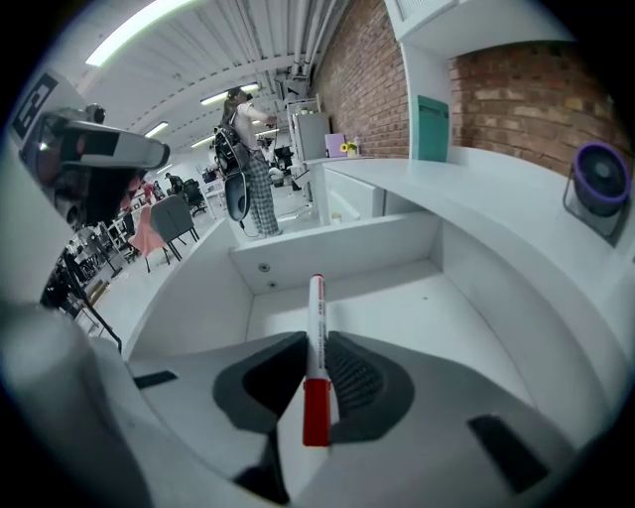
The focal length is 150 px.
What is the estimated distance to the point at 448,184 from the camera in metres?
0.110

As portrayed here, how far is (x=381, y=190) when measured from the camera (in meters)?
0.173

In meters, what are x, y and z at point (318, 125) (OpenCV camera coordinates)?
(-0.005, -2.068, 1.911)

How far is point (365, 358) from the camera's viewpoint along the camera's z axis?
5.9 cm

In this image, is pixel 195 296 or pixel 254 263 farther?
pixel 254 263

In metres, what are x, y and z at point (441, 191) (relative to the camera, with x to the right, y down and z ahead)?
(0.089, -0.047, 0.086)

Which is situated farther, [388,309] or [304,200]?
[304,200]

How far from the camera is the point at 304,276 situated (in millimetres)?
192

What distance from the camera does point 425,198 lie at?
3.81 inches

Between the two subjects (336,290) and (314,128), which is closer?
(336,290)

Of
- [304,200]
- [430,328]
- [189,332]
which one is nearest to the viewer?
[189,332]

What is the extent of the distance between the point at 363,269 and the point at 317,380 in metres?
0.149

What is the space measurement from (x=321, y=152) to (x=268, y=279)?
103.56 inches

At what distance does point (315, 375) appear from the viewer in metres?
0.086

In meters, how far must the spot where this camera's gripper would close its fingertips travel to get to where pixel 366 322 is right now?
0.075

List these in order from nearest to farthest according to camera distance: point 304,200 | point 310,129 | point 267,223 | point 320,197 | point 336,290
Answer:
1. point 336,290
2. point 320,197
3. point 267,223
4. point 310,129
5. point 304,200

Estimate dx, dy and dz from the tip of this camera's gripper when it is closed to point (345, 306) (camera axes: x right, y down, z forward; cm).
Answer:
(3.8, 0.5, 6.4)

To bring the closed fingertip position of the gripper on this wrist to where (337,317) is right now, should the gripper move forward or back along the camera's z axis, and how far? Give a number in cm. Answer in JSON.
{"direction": "forward", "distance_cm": 5.5}

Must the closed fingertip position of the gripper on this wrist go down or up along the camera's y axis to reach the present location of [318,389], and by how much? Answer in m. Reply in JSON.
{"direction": "down", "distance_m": 0.033}

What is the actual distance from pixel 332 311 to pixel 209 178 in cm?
346.4

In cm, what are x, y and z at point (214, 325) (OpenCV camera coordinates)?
(-9.2, 6.1, 11.0)

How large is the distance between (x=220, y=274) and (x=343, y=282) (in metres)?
0.149

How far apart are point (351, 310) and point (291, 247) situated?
0.100 meters

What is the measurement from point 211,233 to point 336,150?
7.153ft

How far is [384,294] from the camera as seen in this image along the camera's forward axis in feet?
0.576

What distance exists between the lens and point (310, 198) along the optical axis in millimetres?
2630

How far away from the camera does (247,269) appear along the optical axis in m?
0.174
